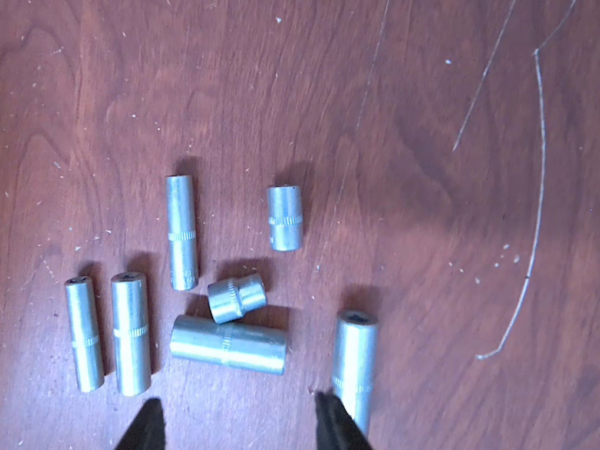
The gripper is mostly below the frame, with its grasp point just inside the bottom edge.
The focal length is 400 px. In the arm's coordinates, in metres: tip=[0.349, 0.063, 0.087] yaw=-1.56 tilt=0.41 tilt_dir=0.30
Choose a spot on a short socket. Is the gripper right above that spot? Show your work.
Short socket: at (235, 294)
Where the gripper would land: (273, 310)
Gap right in the picture ~ -0.015 m
Gap up in the picture ~ 0.009 m
Picture right, in the arm's axes = (cos(yaw), sin(yaw)) = (cos(-1.56), sin(-1.56)) = (0.011, -1.000)
Picture up, in the arm's axes = (-sin(yaw), cos(yaw)) = (1.000, 0.011)
Move = gap right * picture right + gap up * picture up = -0.015 * (0.011, -1.000) + 0.009 * (1.000, 0.011) = (0.009, 0.015) m
Target = tip + move = (0.349, 0.063) + (0.009, 0.015) = (0.358, 0.078) m
Distance to move = sqrt(0.009**2 + 0.015**2) = 0.017 m
Lined up (within 0.02 m)? 0.017 < 0.02, so yes
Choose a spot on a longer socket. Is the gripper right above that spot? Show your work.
Longer socket: at (238, 346)
Where the gripper would land: (273, 310)
Gap right in the picture ~ -0.013 m
Gap up in the picture ~ -0.010 m
Picture right, in the arm's axes = (cos(yaw), sin(yaw)) = (cos(-1.56), sin(-1.56)) = (0.011, -1.000)
Picture up, in the arm's axes = (-sin(yaw), cos(yaw)) = (1.000, 0.011)
Move = gap right * picture right + gap up * picture up = -0.013 * (0.011, -1.000) + (-0.010) * (1.000, 0.011) = (-0.010, 0.013) m
Target = tip + move = (0.349, 0.063) + (-0.010, 0.013) = (0.339, 0.076) m
Distance to move = sqrt((-0.010)**2 + 0.013**2) = 0.016 m
Lined up (within 0.02 m)? 0.016 < 0.02, so yes
